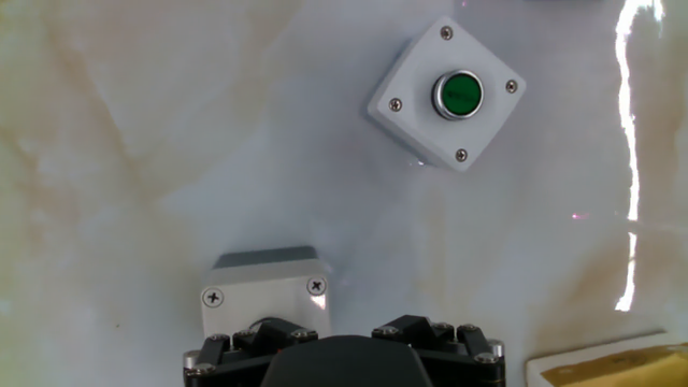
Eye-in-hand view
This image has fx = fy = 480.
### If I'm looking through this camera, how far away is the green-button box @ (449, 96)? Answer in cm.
The depth is 28.8 centimeters.

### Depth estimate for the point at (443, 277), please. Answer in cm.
The camera is 39.4 centimeters from the point at (443, 277).

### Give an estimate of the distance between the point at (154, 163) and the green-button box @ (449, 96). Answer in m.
Somewhere around 0.213 meters.

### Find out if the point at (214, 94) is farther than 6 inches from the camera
Yes

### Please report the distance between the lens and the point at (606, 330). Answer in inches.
About 16.6 inches.

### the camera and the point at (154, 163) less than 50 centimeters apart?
Yes

